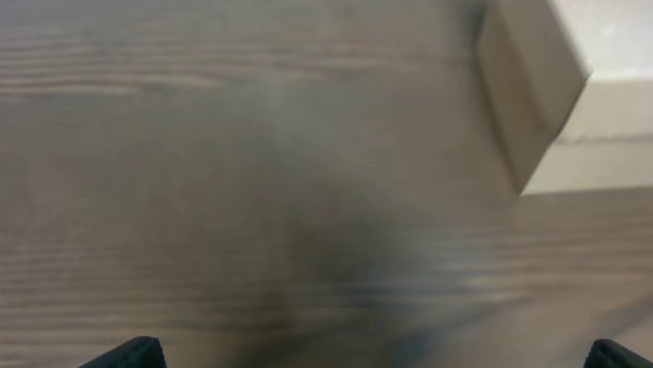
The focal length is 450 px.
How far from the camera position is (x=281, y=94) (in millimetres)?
329

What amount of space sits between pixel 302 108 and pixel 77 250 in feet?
0.54

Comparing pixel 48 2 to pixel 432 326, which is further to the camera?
pixel 48 2

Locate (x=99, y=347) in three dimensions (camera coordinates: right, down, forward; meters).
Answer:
(-0.115, 0.084, 0.238)

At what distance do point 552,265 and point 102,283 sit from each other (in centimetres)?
25.2

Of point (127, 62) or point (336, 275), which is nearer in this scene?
point (336, 275)

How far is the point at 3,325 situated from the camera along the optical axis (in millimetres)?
247

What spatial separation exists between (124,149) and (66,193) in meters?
0.04

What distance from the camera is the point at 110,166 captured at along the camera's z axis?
11.82 inches

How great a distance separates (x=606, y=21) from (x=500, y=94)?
0.10m

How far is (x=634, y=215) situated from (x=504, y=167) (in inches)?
3.30

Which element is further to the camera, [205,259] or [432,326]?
[205,259]

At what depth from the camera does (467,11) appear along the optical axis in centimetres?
37.3

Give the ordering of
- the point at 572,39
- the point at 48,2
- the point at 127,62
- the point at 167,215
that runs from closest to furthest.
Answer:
the point at 572,39 → the point at 167,215 → the point at 127,62 → the point at 48,2

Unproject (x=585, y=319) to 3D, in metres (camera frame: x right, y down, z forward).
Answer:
(0.140, 0.074, 0.229)

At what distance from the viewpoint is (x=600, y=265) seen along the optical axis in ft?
0.81

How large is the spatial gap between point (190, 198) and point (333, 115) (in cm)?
10.9

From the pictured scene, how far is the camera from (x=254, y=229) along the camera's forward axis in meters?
0.27

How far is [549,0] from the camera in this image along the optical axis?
21.6 centimetres

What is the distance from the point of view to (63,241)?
272 mm

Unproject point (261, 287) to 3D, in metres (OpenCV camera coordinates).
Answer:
(-0.035, 0.057, 0.250)

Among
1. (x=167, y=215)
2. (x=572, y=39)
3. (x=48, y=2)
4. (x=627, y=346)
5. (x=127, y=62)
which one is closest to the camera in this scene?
(x=572, y=39)

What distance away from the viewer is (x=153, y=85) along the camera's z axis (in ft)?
1.11
